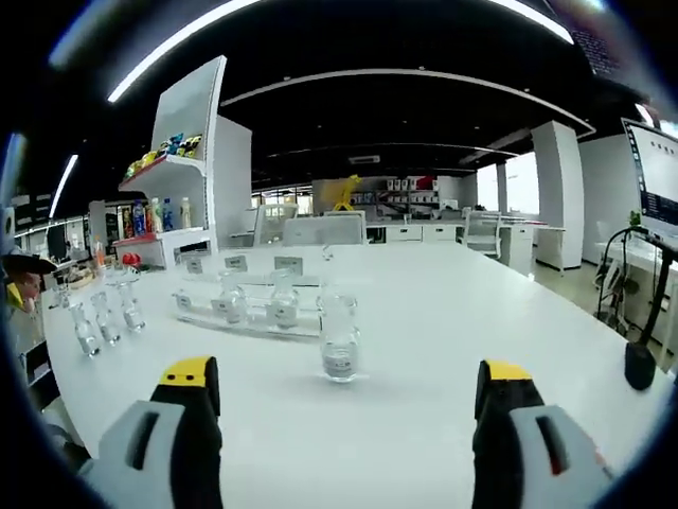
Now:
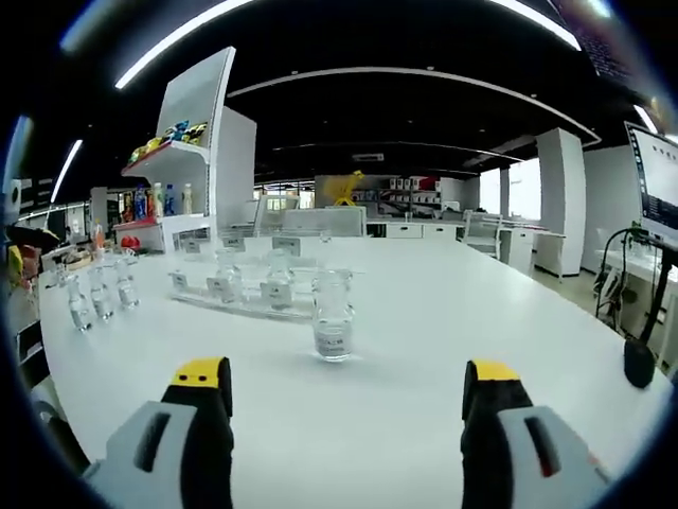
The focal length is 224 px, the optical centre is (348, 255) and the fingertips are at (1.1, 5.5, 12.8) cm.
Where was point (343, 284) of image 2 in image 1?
[348, 309]
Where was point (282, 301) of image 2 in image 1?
[287, 321]
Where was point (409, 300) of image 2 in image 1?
[413, 312]
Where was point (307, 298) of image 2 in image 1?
[312, 315]
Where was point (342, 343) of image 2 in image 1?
[350, 365]
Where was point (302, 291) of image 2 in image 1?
[306, 307]
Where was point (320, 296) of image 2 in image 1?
[326, 320]
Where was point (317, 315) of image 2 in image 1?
[324, 338]
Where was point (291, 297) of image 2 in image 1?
[296, 315]
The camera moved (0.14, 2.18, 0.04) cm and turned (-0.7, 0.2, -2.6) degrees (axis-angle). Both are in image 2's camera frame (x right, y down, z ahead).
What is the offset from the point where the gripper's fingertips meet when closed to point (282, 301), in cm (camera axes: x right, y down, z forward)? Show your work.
Match in image 1: (287, 321)
Lens distortion: too large to triangulate
Estimated depth ≈ 31.7 cm
Right of the camera ≈ -9.8 cm
Down from the camera ≈ 6.8 cm
From the fingertips = (right, down, depth) - fingertips = (-9.8, 6.8, 31.7) - (1.1, 5.5, 12.8) = (-10.9, 1.3, 18.9) cm
Between the fingers? no
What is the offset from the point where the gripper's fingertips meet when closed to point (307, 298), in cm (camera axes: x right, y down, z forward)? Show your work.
Match in image 1: (312, 315)
Lens distortion: too large to triangulate
Estimated depth ≈ 31.6 cm
Right of the camera = (x - centre x) · depth / focal length = (307 - 348) · 31.6 / 224 = -5.8 cm
Down from the camera = (y - centre y) · depth / focal length = (298 - 255) · 31.6 / 224 = 6.1 cm
From the fingertips = (right, down, depth) - fingertips = (-5.8, 6.1, 31.6) - (1.1, 5.5, 12.8) = (-6.9, 0.6, 18.8) cm
Between the fingers? no
